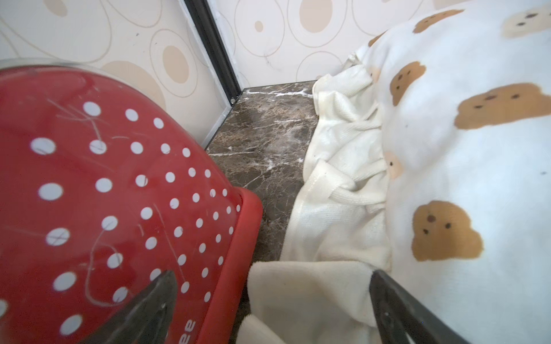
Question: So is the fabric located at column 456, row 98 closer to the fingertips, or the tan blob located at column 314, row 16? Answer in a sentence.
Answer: Of the two candidates, the fabric located at column 456, row 98 and the tan blob located at column 314, row 16, the one nearest the TCP is the fabric.

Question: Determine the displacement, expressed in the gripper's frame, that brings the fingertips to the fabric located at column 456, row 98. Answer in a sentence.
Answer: In gripper coordinates, the offset from the fingertips to the fabric located at column 456, row 98 is 11.9 cm right, 7.1 cm up and 6.9 cm forward.

